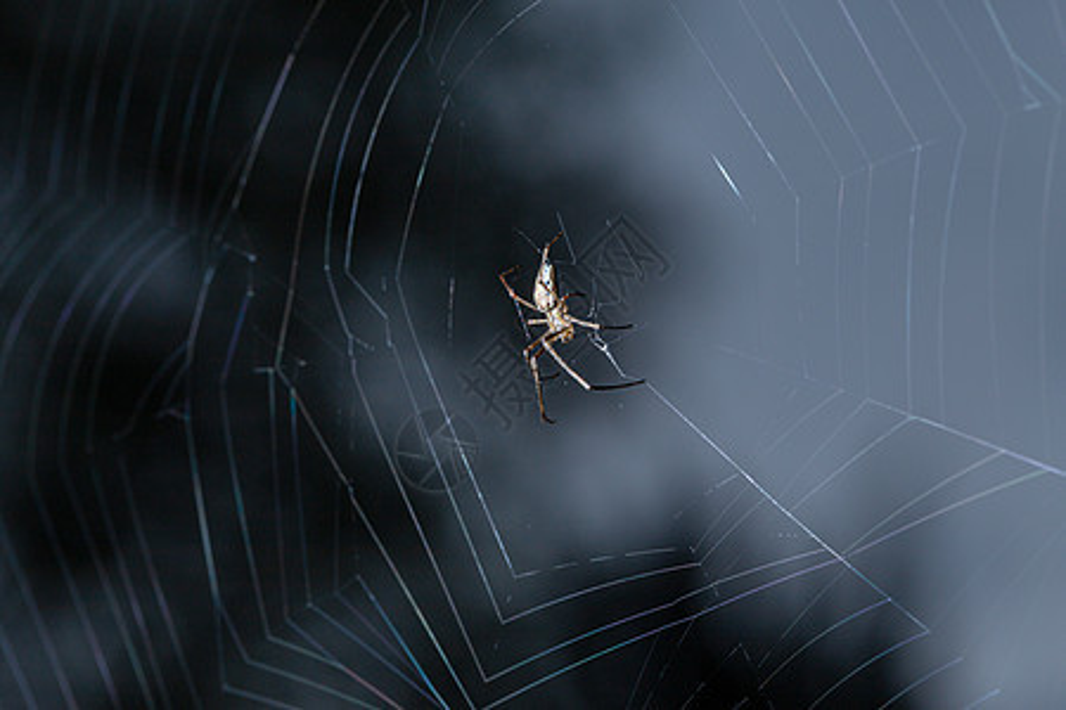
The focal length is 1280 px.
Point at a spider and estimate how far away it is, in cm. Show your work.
Position in the image: (555, 327)
Endpoints: (541, 254), (591, 391)
Apparent size = √((591 − 541)² + (391 − 254)²) = 146 px
Physical size ≈ 1.5 cm
Distance from the camera = focal length × physical size ÷ apparent size = 1280 × 1.5 ÷ 146 = 13.2 cm
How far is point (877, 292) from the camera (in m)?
0.122
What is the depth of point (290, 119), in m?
0.174
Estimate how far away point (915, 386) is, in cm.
12.3
